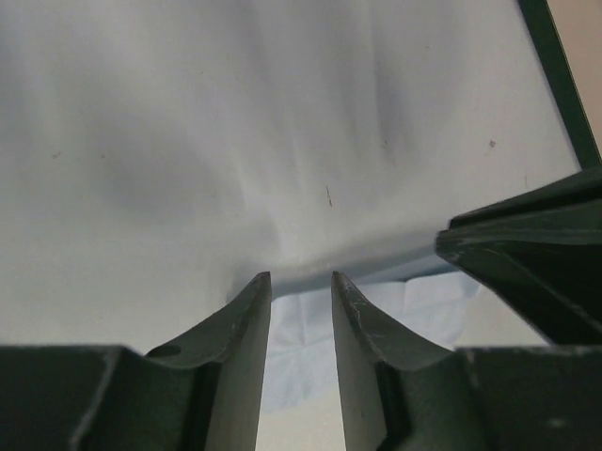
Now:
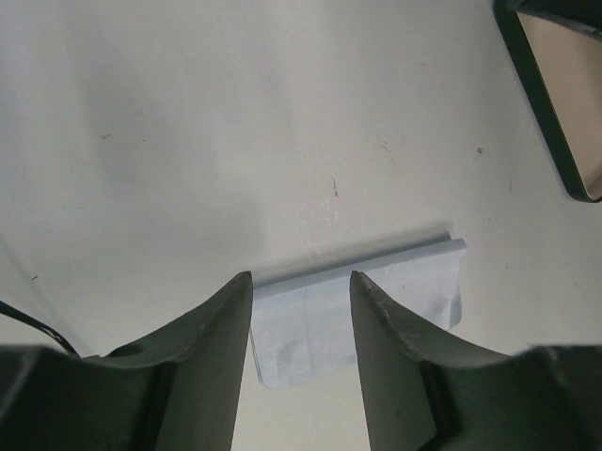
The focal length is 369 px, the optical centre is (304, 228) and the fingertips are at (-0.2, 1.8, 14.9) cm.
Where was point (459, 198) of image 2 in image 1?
[467, 199]
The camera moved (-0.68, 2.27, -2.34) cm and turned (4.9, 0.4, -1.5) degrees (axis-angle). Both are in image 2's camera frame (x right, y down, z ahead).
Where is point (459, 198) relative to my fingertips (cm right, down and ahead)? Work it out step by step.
Match in image 1: (467, 199)
Lens distortion: small
Corrected for the turn = (467, 199) rotated by (-4.9, -0.4, 1.5) degrees = (464, 235)
Shift in y = 235 − 198 = 37 px
Pixels from centre = 235 − 228 = 7 px
Depth = (focal length × move down − pixels from centre × move ahead) ÷ shift = (369 × 2.27 − 7 × (-2.34)) ÷ 37 = (837.63 − (-16.38)) ÷ 37 = 854.01 ÷ 37 = 23.1 cm
Right of the camera = (x − centre x) × depth ÷ focal length = (459 − 304) × 23.1 ÷ 369 = 9.7 cm
Down from the camera = (y − centre y) × depth ÷ focal length = (198 − 228) × 23.1 ÷ 369 = -1.9 cm
From the fingertips = (right, down, depth) − fingertips = (9.7, -1.9, 23.1) − (-0.2, 1.8, 14.9) = (9.9, -3.7, 8.2) cm
Between the fingers? no
